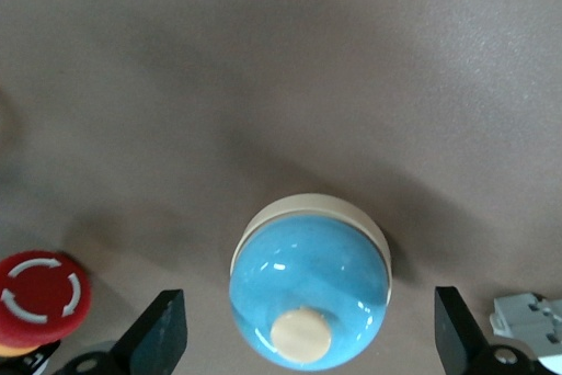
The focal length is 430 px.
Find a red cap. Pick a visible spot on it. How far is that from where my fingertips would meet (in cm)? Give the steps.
Where the fingertips would meet: at (309, 295), depth ~ 16.4 cm
Red cap: at (36, 290), depth ~ 16.1 cm
Forward = object depth - fingertip depth = 16.1 - 16.4 = -0.3 cm
Right of the fingertips ~ -10.5 cm
Down from the fingertips ~ -0.3 cm
Distance = sqrt(forward**2 + right**2 + down**2) = sqrt((-0.3)**2 + (-10.5)**2 + (-0.3)**2) = 10.5 cm
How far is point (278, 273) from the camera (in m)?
0.14
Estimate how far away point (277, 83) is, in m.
0.15
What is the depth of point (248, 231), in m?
0.16
